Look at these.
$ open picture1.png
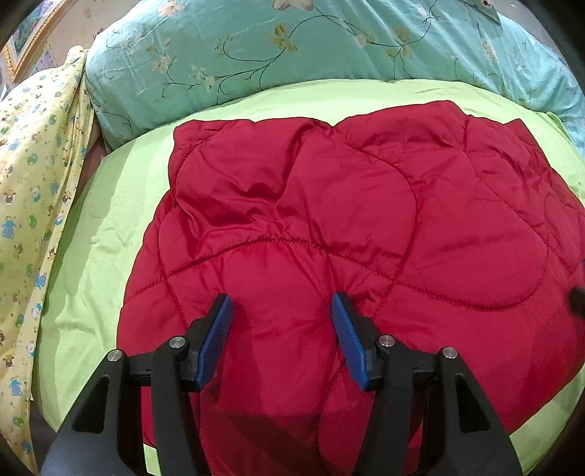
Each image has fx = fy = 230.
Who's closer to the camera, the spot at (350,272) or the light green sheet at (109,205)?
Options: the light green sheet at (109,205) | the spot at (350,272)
the spot at (350,272)
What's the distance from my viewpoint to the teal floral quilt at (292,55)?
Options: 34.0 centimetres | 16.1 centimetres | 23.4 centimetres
34.0 centimetres
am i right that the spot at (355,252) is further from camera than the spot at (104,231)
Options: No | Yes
No
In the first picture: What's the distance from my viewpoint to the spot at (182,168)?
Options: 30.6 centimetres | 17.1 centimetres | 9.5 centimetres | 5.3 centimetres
17.1 centimetres
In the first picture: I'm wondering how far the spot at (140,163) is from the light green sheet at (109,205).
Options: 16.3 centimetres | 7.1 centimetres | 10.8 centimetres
10.8 centimetres
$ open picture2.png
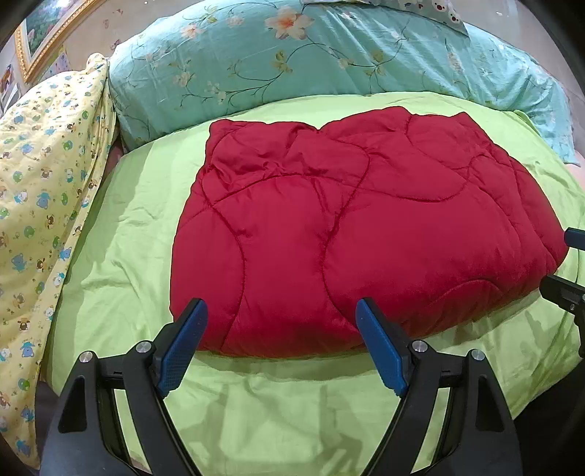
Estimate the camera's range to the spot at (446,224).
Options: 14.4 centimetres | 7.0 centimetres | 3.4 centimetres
14.4 centimetres
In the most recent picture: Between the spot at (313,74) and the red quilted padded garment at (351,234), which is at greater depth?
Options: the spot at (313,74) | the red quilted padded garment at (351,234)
the spot at (313,74)
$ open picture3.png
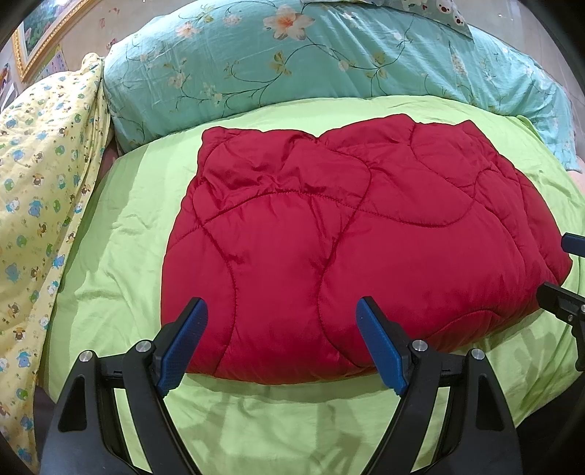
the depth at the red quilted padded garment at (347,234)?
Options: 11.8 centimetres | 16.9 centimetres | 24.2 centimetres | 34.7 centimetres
16.9 centimetres
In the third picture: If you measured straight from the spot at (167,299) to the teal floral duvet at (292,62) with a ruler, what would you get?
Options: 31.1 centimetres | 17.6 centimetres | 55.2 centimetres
55.2 centimetres
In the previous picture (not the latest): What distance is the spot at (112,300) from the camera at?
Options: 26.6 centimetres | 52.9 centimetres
26.6 centimetres
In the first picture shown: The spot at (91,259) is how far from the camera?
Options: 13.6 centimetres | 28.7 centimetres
28.7 centimetres
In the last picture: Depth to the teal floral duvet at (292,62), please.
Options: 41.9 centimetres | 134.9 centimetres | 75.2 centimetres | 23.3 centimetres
41.9 centimetres
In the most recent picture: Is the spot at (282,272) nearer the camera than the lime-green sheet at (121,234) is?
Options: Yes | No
Yes
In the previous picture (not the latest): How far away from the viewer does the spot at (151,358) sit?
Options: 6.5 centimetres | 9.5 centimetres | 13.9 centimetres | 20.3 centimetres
6.5 centimetres
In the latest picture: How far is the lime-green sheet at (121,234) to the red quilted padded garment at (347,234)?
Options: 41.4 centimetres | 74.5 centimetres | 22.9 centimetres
41.4 centimetres
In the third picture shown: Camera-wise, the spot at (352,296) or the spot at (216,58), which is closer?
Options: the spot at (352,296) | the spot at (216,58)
the spot at (352,296)
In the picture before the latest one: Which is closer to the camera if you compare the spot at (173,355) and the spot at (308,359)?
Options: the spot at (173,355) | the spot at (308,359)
the spot at (173,355)
